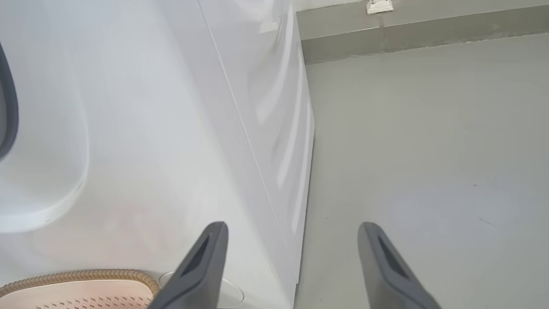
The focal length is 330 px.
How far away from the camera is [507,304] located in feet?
1.154

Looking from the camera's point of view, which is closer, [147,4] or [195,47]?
[147,4]

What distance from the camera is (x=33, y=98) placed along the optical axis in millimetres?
244

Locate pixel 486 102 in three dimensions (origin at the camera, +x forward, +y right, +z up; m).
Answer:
(0.641, 0.423, 0.103)

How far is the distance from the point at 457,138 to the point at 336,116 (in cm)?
23.3

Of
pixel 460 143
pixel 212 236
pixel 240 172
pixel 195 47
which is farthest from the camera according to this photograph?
pixel 460 143

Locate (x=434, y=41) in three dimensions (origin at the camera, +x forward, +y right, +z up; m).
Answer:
(0.806, 0.394, 0.276)

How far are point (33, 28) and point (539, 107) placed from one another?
29.64 inches

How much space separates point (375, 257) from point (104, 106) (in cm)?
19.9

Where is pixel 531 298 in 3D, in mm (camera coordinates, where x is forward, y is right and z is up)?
(350, 296, -165)

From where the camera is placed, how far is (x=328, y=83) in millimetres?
800

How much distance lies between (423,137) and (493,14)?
1.334ft

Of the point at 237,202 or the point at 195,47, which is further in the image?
the point at 237,202

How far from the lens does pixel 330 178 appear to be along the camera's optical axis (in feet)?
1.866

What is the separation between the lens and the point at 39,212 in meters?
0.334

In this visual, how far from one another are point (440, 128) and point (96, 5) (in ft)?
1.965

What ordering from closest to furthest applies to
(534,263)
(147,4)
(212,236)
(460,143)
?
1. (212,236)
2. (147,4)
3. (534,263)
4. (460,143)

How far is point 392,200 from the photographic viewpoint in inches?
20.11

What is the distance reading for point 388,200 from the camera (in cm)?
51.3

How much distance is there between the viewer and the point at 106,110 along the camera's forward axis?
219 millimetres

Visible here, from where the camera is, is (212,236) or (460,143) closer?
(212,236)

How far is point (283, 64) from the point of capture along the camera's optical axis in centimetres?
42.8

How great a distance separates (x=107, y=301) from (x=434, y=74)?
2.476 feet
